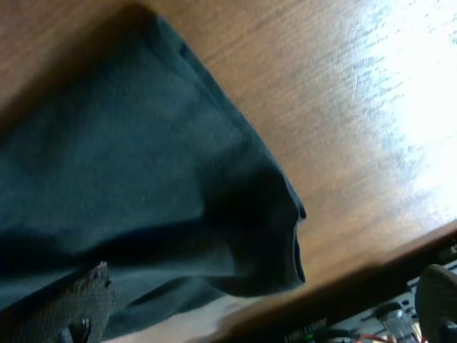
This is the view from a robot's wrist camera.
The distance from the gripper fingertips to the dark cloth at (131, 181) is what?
0.114 m
